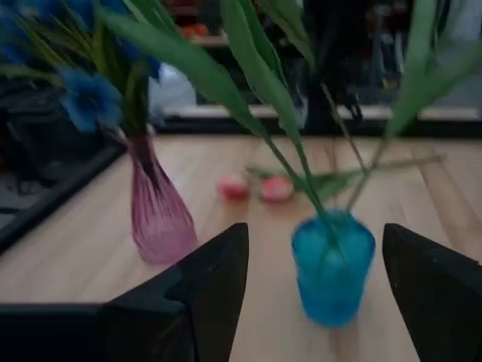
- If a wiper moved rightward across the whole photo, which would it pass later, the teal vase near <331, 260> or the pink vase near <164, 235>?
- the teal vase
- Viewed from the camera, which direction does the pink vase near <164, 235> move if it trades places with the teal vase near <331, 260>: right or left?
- right
